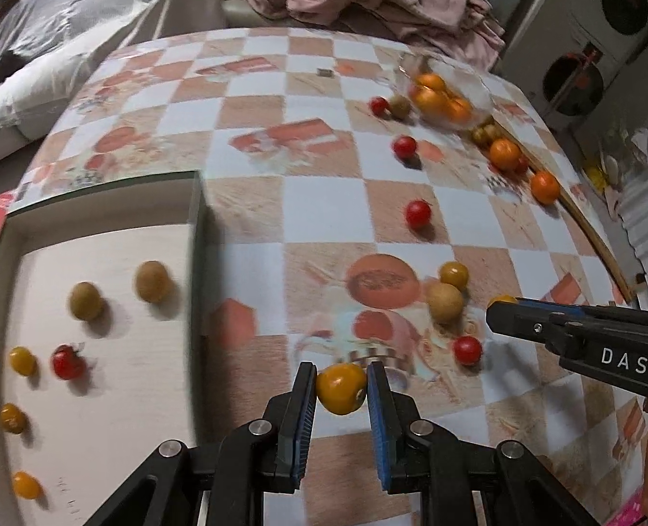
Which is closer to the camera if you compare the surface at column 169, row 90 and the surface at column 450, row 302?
surface at column 450, row 302
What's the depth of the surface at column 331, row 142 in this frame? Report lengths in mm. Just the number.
260
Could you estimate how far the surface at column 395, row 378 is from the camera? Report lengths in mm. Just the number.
172
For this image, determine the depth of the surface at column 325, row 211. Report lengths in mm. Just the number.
222
